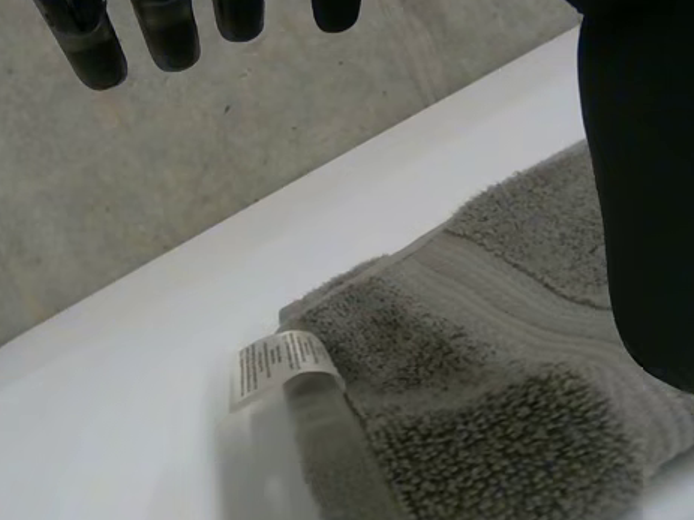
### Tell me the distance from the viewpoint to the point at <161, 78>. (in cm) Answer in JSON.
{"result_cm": 57.8}

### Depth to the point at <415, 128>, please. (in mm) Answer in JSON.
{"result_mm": 612}

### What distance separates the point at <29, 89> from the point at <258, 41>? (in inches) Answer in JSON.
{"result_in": 8.7}

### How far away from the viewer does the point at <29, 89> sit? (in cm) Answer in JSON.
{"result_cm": 54.9}

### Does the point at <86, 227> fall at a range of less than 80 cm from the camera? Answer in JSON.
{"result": true}

